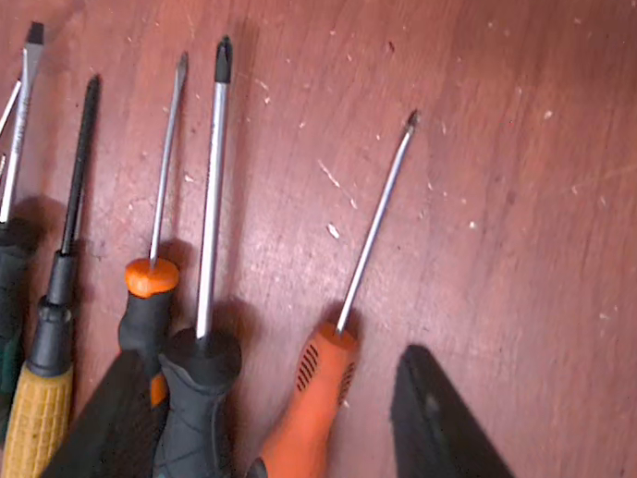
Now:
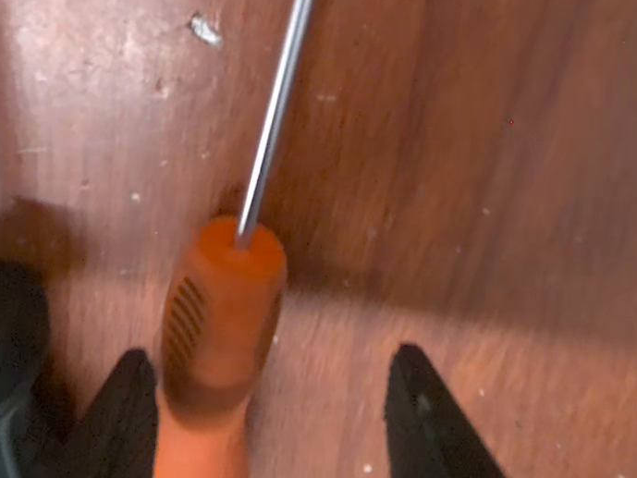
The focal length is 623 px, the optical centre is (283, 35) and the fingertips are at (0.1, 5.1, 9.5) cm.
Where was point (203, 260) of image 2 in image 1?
[321, 337]
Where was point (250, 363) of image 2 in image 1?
[336, 398]
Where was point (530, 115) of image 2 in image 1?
[476, 294]
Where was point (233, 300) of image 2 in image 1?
[333, 360]
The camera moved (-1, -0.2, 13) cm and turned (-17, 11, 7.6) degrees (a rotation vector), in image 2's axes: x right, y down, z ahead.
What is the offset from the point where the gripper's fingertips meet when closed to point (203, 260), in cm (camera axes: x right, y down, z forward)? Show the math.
In image 1: (321, 337)
Lens distortion: small, but non-square pixels can throw off triangulation
Depth ≈ 9.2 cm
Right of the camera ≈ -1.2 cm
Down from the camera ≈ 3.1 cm
Offset = (right, down, depth) − fingertips = (-1.2, 3.1, 9.2) − (0.1, 5.1, 9.5) = (-1.3, -2.0, -0.3) cm
Between the fingers? no
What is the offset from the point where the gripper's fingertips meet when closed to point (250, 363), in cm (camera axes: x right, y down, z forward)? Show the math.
In image 1: (336, 398)
Lens distortion: small, but non-square pixels can throw off triangulation
Depth ≈ 9.3 cm
Right of the camera ≈ -0.5 cm
Down from the camera ≈ 4.6 cm
Offset = (right, down, depth) − fingertips = (-0.5, 4.6, 9.3) − (0.1, 5.1, 9.5) = (-0.6, -0.5, -0.2) cm
Between the fingers? yes
